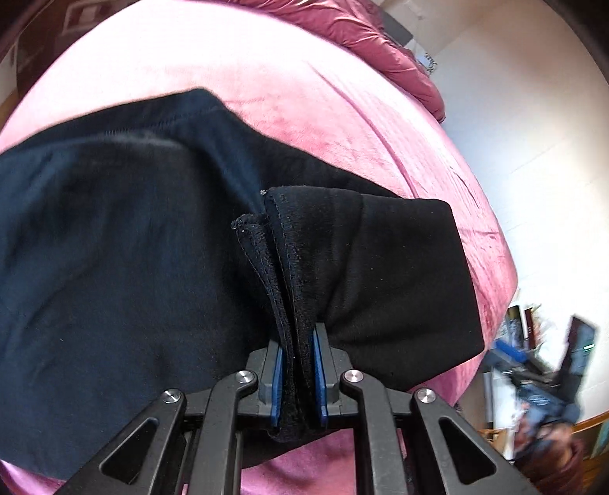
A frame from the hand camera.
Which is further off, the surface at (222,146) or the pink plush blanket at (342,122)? The pink plush blanket at (342,122).
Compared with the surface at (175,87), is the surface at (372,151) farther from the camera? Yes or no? Yes.
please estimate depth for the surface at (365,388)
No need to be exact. Roughly 0.07 meters.
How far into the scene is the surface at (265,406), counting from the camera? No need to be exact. Roughly 0.06 meters.
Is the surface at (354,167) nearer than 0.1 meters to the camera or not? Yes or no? No.
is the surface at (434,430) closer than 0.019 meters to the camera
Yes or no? No.
